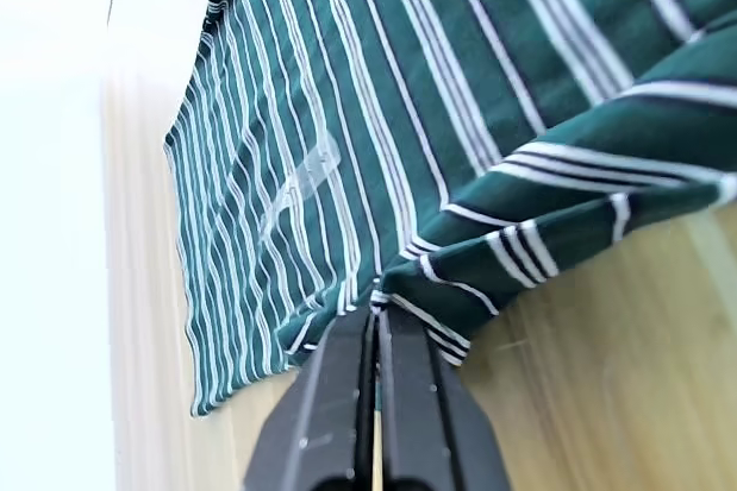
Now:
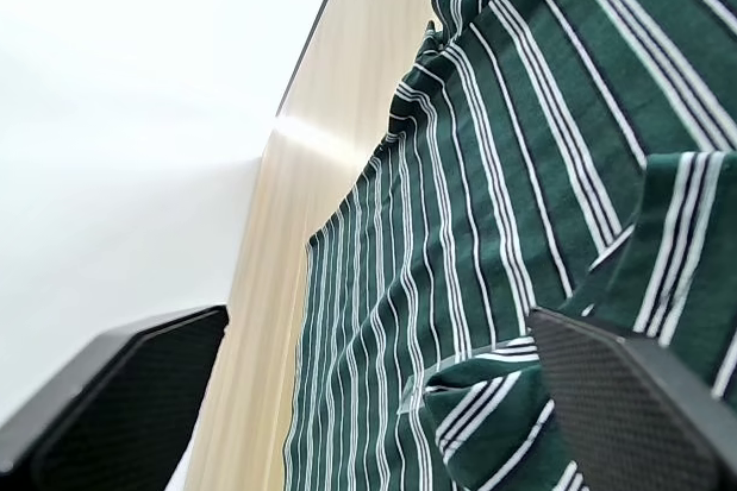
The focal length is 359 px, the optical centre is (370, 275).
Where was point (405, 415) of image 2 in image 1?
[263, 243]
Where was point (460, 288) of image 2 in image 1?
[282, 126]
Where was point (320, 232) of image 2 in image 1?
[174, 127]
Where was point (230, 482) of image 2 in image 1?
[150, 386]
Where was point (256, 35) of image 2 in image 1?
out of view
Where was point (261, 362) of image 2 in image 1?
[150, 274]
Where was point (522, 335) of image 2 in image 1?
[320, 143]
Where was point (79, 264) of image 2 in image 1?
out of view
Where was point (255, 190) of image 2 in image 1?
[100, 111]
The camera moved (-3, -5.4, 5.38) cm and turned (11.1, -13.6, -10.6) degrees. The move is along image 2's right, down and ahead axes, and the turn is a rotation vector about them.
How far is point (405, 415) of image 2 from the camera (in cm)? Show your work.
In image 1: (263, 243)
Lens distortion: small
Corrected for the turn = (263, 243) rotated by (-11.1, 13.6, 10.6) degrees = (352, 302)
Shift in y = 302 - 415 = -113 px
Pixels from centre = 302 - 275 = 27 px
Depth = (focal length × move down - pixels from centre × move ahead) / shift = (359 × (-5.4) - 27 × 5.38) / (-113) = (-1938.6 - 145.26) / (-113) = -2083.86 / (-113) = 18.4 cm
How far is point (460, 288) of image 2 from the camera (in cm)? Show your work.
In image 1: (282, 126)
Lens distortion: small
Corrected for the turn = (282, 126) rotated by (-11.1, 13.6, 10.6) degrees = (392, 200)
Shift in y = 200 - 288 = -88 px
Pixels from centre = 200 - 275 = -75 px
Depth = (focal length × move down - pixels from centre × move ahead) / shift = (359 × (-5.4) - (-75) × 5.38) / (-88) = (-1938.6 - (-403.5)) / (-88) = -1535.1 / (-88) = 17.4 cm
